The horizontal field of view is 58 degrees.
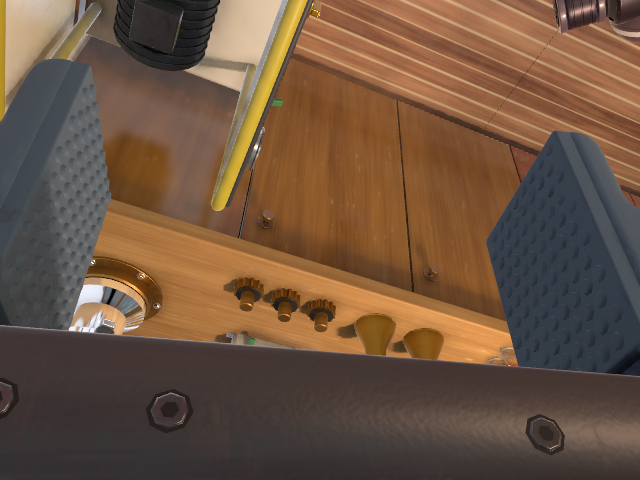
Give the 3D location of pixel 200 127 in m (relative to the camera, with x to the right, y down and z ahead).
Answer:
(-0.280, -0.263, 1.338)

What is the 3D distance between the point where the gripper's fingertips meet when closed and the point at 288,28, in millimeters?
660

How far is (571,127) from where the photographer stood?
1.911 m

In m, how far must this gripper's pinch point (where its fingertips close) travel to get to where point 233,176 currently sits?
0.808

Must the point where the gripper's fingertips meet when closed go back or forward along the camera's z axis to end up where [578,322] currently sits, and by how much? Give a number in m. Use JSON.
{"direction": "back", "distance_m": 0.025}

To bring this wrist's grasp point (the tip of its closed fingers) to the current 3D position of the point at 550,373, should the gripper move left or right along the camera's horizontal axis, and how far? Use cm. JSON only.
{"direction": "right", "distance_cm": 3.0}

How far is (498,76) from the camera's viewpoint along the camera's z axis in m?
1.790

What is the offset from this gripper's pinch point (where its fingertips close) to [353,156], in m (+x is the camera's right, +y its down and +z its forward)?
(0.088, -0.203, 1.374)

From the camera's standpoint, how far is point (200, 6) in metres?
1.070

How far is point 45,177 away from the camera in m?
0.091

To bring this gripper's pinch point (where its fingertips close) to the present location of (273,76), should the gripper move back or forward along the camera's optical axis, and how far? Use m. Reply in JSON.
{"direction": "forward", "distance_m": 0.659}

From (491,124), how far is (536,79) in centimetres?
20.0

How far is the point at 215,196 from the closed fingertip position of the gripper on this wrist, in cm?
85.1

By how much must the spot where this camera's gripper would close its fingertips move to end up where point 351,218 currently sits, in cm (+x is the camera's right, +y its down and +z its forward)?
(7.4, -3.3, 120.8)

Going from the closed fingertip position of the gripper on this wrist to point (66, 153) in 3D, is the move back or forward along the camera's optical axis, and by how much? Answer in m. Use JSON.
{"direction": "back", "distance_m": 0.031}

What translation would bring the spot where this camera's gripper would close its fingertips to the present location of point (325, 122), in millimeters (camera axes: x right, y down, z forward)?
(15, -303, 1426)

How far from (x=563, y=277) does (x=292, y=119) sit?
4.705ft

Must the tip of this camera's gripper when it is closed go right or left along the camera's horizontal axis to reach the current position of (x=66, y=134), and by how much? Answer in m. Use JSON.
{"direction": "left", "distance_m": 0.044}

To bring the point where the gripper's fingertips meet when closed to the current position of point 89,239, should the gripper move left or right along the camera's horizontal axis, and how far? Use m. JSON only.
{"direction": "left", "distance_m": 0.048}

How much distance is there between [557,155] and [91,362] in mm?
99
